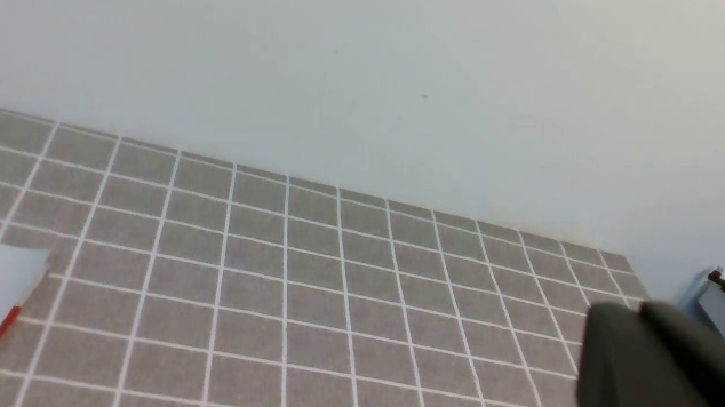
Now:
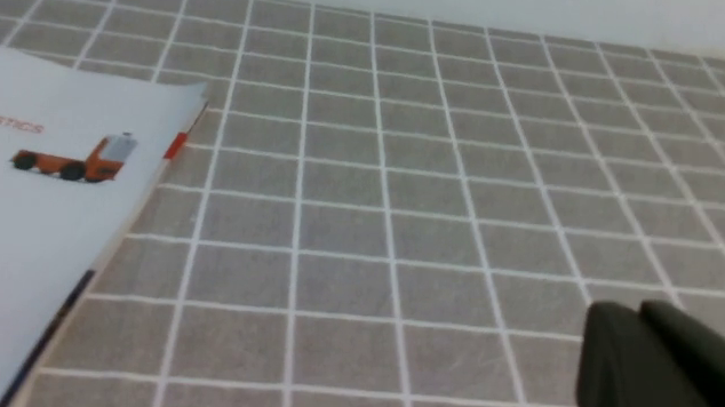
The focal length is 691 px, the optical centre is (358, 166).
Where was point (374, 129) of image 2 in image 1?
[211, 304]
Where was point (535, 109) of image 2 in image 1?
[366, 285]
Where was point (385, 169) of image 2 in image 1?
[212, 353]
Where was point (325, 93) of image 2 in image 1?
[171, 258]
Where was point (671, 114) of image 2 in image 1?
[483, 297]
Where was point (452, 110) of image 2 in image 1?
[290, 283]
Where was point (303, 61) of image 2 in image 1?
[157, 217]
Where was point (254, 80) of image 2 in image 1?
[103, 240]
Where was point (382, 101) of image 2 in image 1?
[225, 269]
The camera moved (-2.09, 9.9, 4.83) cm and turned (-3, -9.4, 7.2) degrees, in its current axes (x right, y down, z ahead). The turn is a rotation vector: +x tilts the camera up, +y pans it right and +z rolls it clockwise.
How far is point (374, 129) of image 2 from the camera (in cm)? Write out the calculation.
In image 1: (211, 304)
Lens distortion: small
With the camera's turn undone = (211, 304) rotated by (3, 9.4, -7.2) degrees = (343, 274)
Shift in y = 274 - 129 = 145 px
Pixels from centre = 274 - 166 = 108 px
Depth = (focal length * move down - pixels from centre * move ahead) / shift = (691 * 9.9 - 108 * 4.83) / 145 = (6840.9 - 521.64) / 145 = 6319.26 / 145 = 43.6 cm
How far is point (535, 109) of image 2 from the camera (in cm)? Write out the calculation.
In image 1: (366, 285)
Lens distortion: small
With the camera's turn undone = (366, 285) rotated by (3, 9.4, -7.2) degrees = (493, 241)
Shift in y = 241 - 109 = 132 px
Pixels from centre = 241 - 166 = 75 px
Depth = (focal length * move down - pixels from centre * move ahead) / shift = (691 * 9.9 - 75 * 4.83) / 132 = (6840.9 - 362.25) / 132 = 6478.65 / 132 = 49.1 cm
